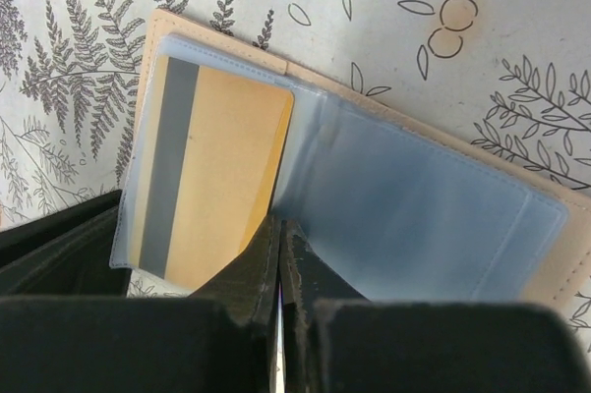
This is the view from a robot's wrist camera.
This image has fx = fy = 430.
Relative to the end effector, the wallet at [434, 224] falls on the right.
